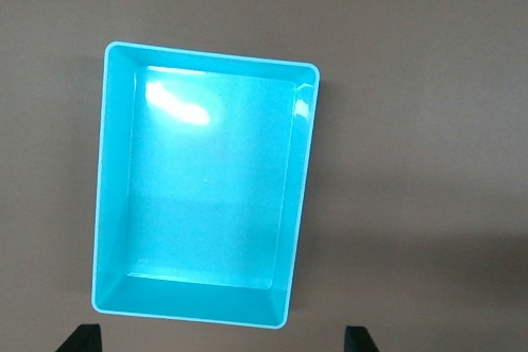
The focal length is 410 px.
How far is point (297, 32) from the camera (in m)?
0.554
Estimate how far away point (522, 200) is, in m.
0.601
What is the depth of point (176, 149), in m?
0.574
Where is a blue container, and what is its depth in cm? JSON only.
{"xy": [206, 131], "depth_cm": 57.2}
